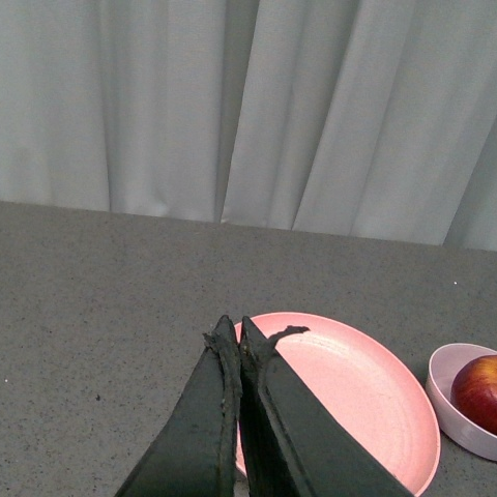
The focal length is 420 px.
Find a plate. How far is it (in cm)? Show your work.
Pixel: (368, 388)
Edge pixels: (290, 313), (438, 461)
Apparent size = sqrt((438 - 290)^2 + (461 - 313)^2) = 209 px
Actual size ≈ 20.0 cm
Distance from the camera = focal length * actual size / apparent size = 420 * 20.0 / 209 = 40.2 cm
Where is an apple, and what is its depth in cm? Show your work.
Pixel: (487, 388)
Edge pixels: (486, 356), (486, 429)
Apparent size = 429 - 356 = 73 px
Actual size ≈ 6.6 cm
Distance from the camera = focal length * actual size / apparent size = 420 * 6.6 / 73 = 38.0 cm
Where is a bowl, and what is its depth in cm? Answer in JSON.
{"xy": [450, 357], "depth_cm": 44.4}
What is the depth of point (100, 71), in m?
0.609
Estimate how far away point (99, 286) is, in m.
0.557
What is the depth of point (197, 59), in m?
0.578
